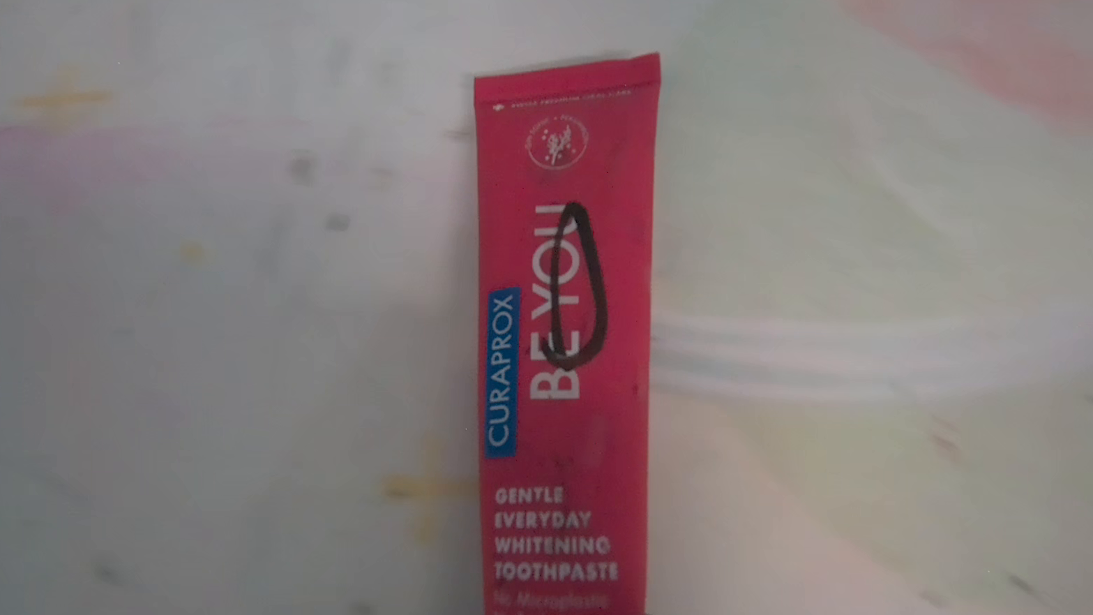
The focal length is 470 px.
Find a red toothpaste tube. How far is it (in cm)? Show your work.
Location: (564, 423)
Edges: (478, 403), (649, 403)
Size in the image = 649 - 478 = 171 px
Actual size ≈ 3.2 cm
Depth = focal length × actual size / size in the image = 470 × 3.2 / 171 = 8.8 cm
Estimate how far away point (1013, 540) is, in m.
0.113
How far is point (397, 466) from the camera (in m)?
0.111
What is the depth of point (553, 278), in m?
0.092
